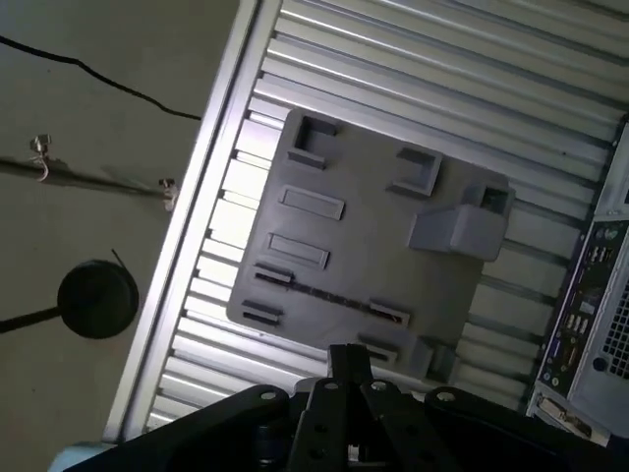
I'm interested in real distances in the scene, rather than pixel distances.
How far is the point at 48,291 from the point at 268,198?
114.8cm

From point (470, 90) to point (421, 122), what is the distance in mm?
55

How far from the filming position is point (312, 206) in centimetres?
35.3

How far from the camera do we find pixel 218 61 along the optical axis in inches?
45.68

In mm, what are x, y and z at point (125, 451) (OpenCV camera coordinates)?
(-41, 46, 83)

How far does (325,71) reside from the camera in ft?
1.199

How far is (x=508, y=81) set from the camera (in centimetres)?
36.4

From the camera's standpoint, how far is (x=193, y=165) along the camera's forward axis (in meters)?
0.366

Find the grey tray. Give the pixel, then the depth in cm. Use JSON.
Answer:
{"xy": [374, 247], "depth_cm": 36.0}

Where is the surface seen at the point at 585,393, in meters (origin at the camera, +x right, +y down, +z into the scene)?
(0.212, 0.120, 0.301)

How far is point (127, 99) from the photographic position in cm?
116.5

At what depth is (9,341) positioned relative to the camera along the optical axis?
118.8cm

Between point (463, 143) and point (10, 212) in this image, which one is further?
point (10, 212)

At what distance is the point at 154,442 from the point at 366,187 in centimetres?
30.0

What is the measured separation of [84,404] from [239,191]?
3.919 feet

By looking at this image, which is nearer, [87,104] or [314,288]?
[314,288]

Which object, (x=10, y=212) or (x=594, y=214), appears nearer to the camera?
(x=594, y=214)

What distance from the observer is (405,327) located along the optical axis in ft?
1.184
